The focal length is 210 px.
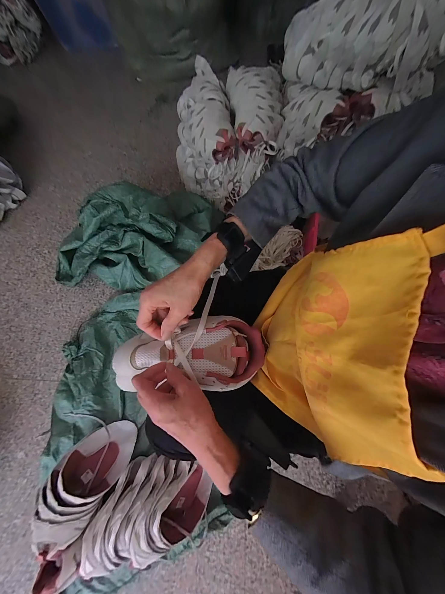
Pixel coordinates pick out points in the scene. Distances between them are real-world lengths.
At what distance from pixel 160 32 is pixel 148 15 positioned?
0.06 meters

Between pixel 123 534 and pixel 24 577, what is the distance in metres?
0.34

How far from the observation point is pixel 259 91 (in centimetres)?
55.8

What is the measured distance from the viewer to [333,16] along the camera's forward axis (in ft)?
1.34

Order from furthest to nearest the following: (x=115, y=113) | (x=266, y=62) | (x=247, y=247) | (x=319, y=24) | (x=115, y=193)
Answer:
(x=115, y=113), (x=266, y=62), (x=115, y=193), (x=319, y=24), (x=247, y=247)

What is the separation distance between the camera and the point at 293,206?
1.071 feet

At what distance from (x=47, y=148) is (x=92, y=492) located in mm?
1382

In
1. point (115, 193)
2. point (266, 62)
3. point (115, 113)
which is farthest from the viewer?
point (115, 113)

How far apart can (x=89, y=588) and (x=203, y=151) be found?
1.23m

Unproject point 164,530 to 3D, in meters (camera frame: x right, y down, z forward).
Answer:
(-0.139, 0.556, 0.495)

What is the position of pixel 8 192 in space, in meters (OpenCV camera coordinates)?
(-0.909, -0.443, 0.880)

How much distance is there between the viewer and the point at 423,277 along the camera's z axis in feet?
0.47

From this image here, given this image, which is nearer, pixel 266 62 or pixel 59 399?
pixel 59 399

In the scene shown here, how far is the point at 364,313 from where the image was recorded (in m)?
0.21

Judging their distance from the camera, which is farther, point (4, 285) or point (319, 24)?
point (4, 285)

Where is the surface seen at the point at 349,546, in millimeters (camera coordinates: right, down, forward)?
(110, 215, 179)

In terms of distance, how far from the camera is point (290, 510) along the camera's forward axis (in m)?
0.20

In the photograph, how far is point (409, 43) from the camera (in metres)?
0.40

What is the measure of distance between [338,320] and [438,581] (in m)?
0.21

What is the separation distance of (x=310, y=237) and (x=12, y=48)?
1.68m

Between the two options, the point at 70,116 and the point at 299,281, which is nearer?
the point at 299,281

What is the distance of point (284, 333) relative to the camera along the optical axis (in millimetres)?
330

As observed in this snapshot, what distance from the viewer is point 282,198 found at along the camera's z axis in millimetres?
321
